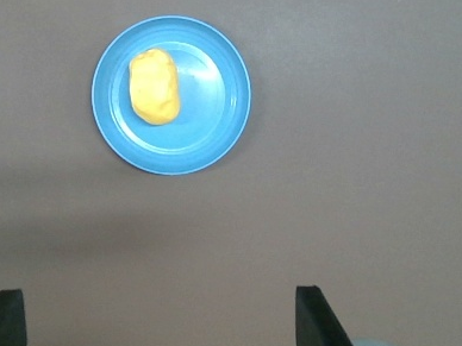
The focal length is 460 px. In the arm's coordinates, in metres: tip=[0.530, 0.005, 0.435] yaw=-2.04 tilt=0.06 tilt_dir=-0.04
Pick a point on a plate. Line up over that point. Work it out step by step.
Plate: at (218, 126)
Spot straight below the gripper: (188, 154)
Offset right in the picture ≈ 0.040 m
Offset up in the picture ≈ 0.035 m
Picture right, in the arm's axes = (cos(yaw), sin(yaw)) = (cos(-2.04), sin(-2.04)) = (-0.452, -0.892)
Picture up, in the arm's axes = (-sin(yaw), cos(yaw)) = (0.892, -0.452)
Move = offset right · picture right + offset up · picture up = 0.040 · (-0.452, -0.892) + 0.035 · (0.892, -0.452) = (0.013, -0.052) m
Target = tip + move = (0.530, 0.005) + (0.013, -0.052) = (0.543, -0.047) m
Length of the move = √(0.013² + (-0.052)²) = 0.054 m
Already lined up (within 0.02 m)? 0.054 ≥ 0.02, so no
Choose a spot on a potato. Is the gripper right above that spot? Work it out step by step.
Potato: at (154, 87)
Spot straight below the gripper: (188, 154)
Offset right in the picture ≈ -0.036 m
Offset up in the picture ≈ 0.084 m
Picture right, in the arm's axes = (cos(yaw), sin(yaw)) = (cos(-2.04), sin(-2.04)) = (-0.452, -0.892)
Picture up, in the arm's axes = (-sin(yaw), cos(yaw)) = (0.892, -0.452)
Move = offset right · picture right + offset up · picture up = -0.036 · (-0.452, -0.892) + 0.084 · (0.892, -0.452) = (0.091, -0.006) m
Target = tip + move = (0.530, 0.005) + (0.091, -0.006) = (0.621, -0.001) m
Length of the move = √(0.091² + (-0.006)²) = 0.091 m
Lined up (within 0.02 m)? 0.091 ≥ 0.02, so no
